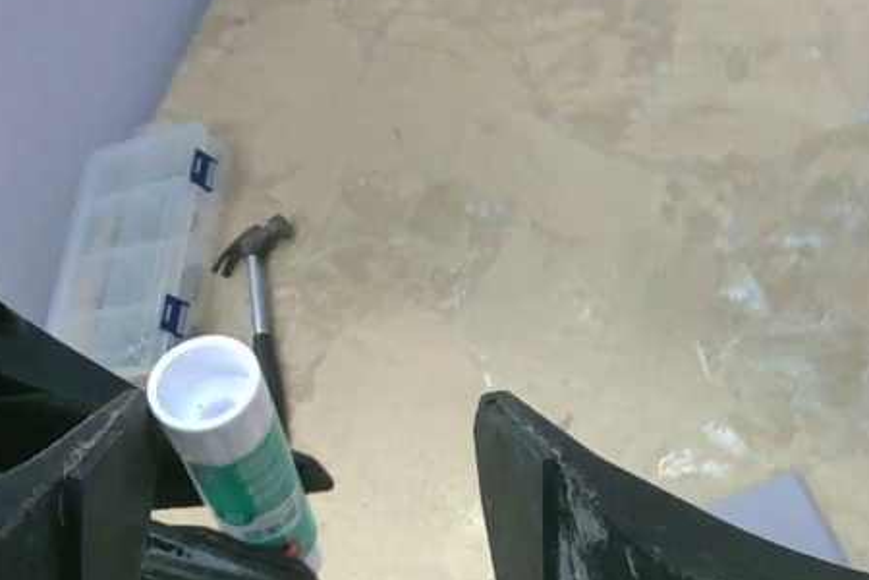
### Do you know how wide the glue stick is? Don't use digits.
two centimetres

